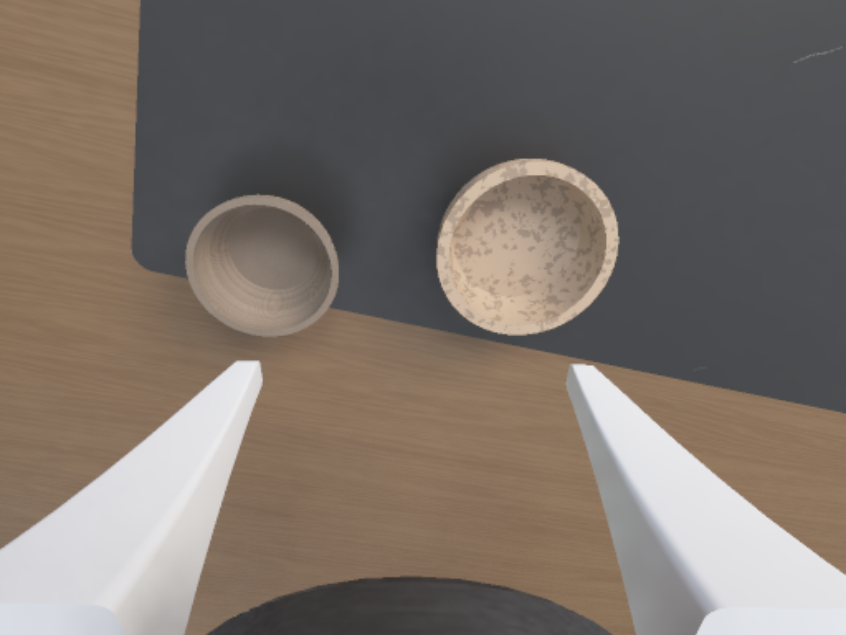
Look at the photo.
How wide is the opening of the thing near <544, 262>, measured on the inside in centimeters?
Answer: about 6.2 centimetres
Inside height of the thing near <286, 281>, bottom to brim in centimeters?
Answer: about 2.3 centimetres
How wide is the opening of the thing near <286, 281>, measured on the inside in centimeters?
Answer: about 5.2 centimetres
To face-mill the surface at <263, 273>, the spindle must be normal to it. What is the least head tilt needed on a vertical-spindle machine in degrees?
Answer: about 0 degrees
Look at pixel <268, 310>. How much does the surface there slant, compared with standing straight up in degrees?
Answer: about 20 degrees
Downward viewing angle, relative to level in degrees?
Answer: about 62 degrees
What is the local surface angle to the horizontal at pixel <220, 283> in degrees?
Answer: about 70 degrees
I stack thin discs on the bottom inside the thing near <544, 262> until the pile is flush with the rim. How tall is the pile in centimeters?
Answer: about 1.9 centimetres
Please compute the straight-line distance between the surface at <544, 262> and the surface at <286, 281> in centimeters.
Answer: about 11.1 centimetres
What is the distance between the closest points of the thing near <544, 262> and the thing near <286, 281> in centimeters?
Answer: about 3.8 centimetres
